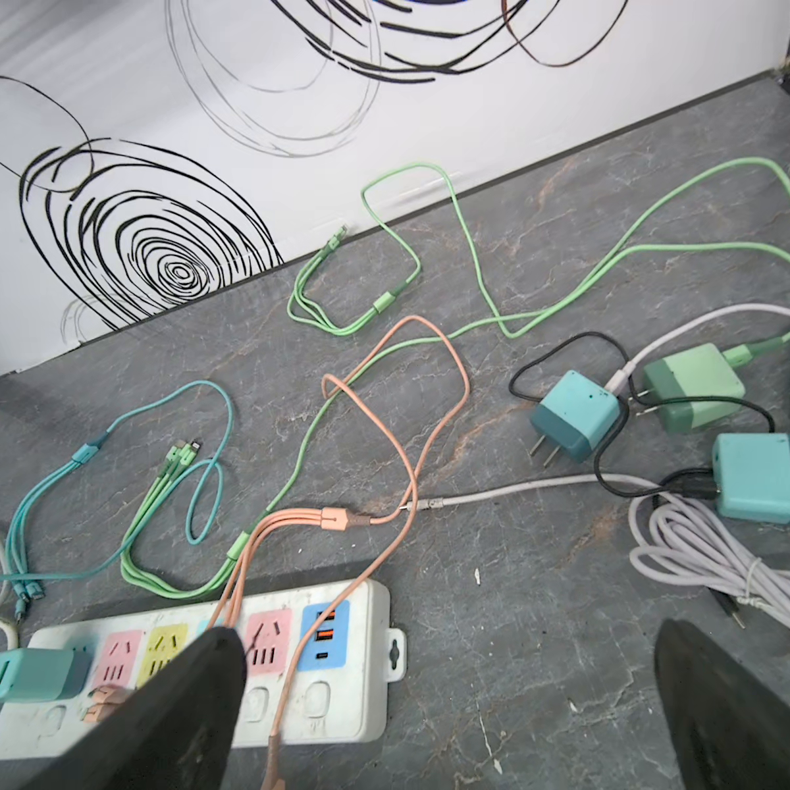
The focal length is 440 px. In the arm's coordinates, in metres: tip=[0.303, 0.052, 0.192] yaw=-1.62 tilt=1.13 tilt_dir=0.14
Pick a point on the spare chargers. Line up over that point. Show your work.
Spare chargers: pixel (767, 479)
Going straight down, the gripper lands at: (568, 698)
Gap right in the image ≈ 0.119 m
Gap up in the image ≈ 0.083 m
Image right, in the arm's axes = (cos(yaw), sin(yaw)) = (cos(-1.62), sin(-1.62)) = (-0.049, -0.999)
Image up, in the arm's axes = (-sin(yaw), cos(yaw)) = (0.999, -0.049)
Move = gap right · image right + gap up · image up = 0.119 · (-0.049, -0.999) + 0.083 · (0.999, -0.049) = (0.077, -0.123) m
Target = tip + move = (0.303, 0.052) + (0.077, -0.123) = (0.380, -0.071) m
Length of the move = √(0.077² + (-0.123)²) = 0.145 m
Lined up to begin with (within 0.02 m)? 0.145 ≥ 0.02, so no
